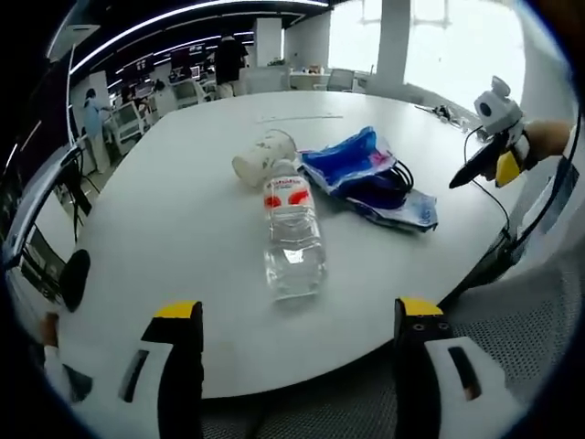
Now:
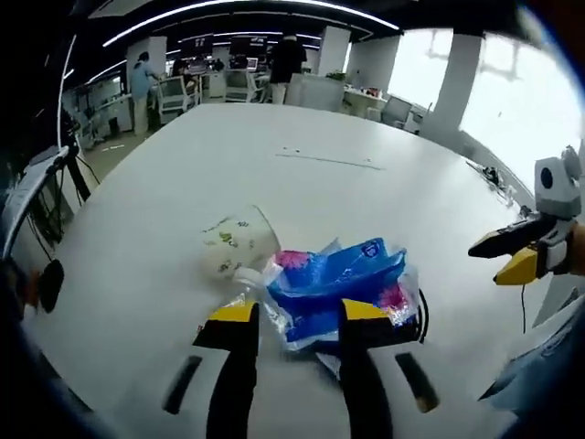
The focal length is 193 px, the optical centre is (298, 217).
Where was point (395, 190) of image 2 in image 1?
[356, 126]
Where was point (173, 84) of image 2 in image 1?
[125, 111]
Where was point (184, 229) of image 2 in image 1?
[211, 173]
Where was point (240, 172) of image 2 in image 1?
[237, 136]
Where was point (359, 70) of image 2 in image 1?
[297, 53]
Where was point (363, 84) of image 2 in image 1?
[303, 65]
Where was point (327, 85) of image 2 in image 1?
[272, 73]
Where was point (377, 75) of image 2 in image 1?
[314, 53]
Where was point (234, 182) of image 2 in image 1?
[236, 142]
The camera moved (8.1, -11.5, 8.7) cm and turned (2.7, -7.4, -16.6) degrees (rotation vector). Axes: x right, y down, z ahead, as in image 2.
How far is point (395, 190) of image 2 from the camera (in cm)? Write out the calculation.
Same point in image 1: (356, 126)
Lens distortion: too large to triangulate
Depth by eye ≈ 40.5 cm
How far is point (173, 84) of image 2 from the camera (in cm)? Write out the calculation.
Same point in image 1: (125, 111)
Lens distortion: too large to triangulate
Depth by eye ≈ 175.9 cm
